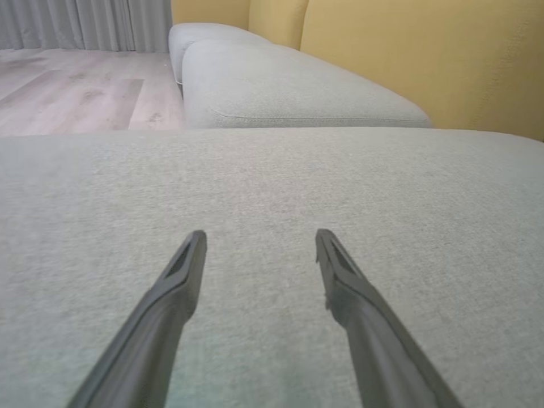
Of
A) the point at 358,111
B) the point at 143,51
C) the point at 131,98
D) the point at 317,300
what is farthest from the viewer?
the point at 143,51

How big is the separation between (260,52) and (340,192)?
925 mm

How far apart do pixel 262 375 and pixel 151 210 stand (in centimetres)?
12.8

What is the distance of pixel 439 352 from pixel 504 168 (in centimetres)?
28.4

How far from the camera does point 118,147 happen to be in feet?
0.880

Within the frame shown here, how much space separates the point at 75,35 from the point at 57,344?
3743mm

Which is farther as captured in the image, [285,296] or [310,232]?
[310,232]

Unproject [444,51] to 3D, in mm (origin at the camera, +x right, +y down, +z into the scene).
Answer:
(421, -374, 693)

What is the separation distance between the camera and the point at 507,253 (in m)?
0.193

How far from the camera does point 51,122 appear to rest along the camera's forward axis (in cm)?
121.7

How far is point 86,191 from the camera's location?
198 millimetres

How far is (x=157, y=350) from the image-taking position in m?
0.062

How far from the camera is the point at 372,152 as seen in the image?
1.015 ft

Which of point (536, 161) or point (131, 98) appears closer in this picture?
point (536, 161)

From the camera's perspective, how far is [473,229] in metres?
0.209

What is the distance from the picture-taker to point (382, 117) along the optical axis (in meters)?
0.620

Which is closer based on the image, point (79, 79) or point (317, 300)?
point (317, 300)

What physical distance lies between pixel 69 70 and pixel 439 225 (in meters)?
2.692

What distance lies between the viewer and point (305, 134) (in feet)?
1.145

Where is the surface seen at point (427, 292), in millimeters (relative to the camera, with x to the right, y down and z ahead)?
(88, 51, 157)

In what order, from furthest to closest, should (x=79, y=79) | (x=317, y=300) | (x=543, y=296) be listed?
(x=79, y=79)
(x=543, y=296)
(x=317, y=300)

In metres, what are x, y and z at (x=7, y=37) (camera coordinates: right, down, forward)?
(-2.662, -1.685, 2.585)

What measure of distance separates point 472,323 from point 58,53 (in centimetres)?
360.6
